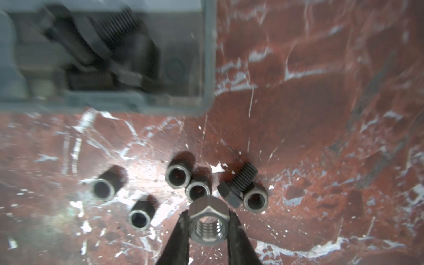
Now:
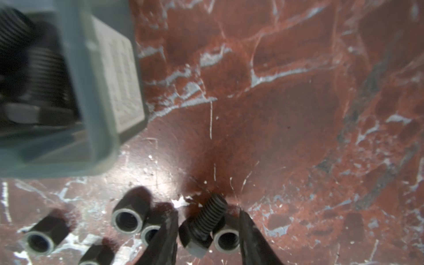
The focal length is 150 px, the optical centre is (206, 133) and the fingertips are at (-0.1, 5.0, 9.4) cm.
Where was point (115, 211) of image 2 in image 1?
[170, 167]
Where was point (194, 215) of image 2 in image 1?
[227, 180]
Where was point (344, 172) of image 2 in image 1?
[349, 154]
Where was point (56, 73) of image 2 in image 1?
[151, 55]
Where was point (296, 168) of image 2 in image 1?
[313, 147]
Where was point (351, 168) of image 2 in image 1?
[355, 151]
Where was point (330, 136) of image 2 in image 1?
[340, 124]
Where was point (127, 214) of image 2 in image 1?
[178, 171]
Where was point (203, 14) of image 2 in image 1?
[255, 24]
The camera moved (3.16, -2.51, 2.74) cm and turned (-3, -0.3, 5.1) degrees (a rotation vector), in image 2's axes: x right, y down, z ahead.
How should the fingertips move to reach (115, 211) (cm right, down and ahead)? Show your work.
Match in image 1: (170, 167)
Lens distortion: small
Without the rotation = (170, 167) rotated by (3, 0.3, -5.1) degrees = (174, 162)
Disparity in x = 174 - 115 = 59 px
Pixels from centre = 174 - 206 = -32 px
Depth = (focal length * move right - pixels from centre * move ahead) / disparity = (150 * 3.16 - (-32) * 2.74) / 59 = (474 - (-87.68)) / 59 = 561.68 / 59 = 9.5 cm
Right of the camera ~ -5.8 cm
Down from the camera ~ 4.7 cm
Offset = (right, down, depth) - fingertips = (-5.8, 4.7, 9.5) - (-0.1, 5.0, 9.4) = (-5.7, -0.3, 0.1) cm
Would closing now pinch that exact spot? no
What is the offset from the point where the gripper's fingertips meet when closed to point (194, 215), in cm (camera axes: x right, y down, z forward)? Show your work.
Match in image 1: (227, 180)
Lens distortion: small
Without the rotation = (227, 180) rotated by (3, 0.3, -5.1) degrees = (231, 170)
Disparity in y = 170 - 215 = -45 px
Pixels from centre = 170 - 133 = 37 px
Depth = (focal length * move down - pixels from centre * move ahead) / disparity = (150 * (-2.51) - 37 * 2.74) / (-45) = (-376.5 - 101.38) / (-45) = -477.88 / (-45) = 10.6 cm
Right of the camera ~ -0.9 cm
Down from the camera ~ 5.4 cm
Offset = (right, down, depth) - fingertips = (-0.9, 5.4, 10.6) - (-0.1, 5.0, 9.4) = (-0.8, 0.4, 1.2) cm
Would closing now pinch that exact spot? maybe
